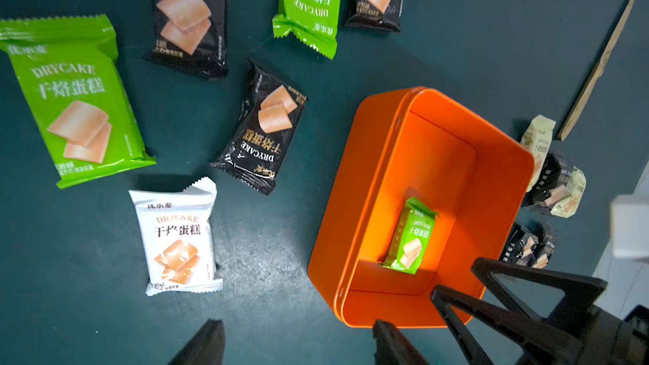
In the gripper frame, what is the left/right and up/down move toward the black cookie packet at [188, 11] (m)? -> 0.065 m to the left, 0.117 m up
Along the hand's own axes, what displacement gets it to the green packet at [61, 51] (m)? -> 0.128 m to the left, 0.097 m up, 0.087 m forward
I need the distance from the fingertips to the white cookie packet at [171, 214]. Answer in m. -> around 0.120 m
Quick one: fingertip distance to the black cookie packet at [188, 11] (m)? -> around 0.174 m
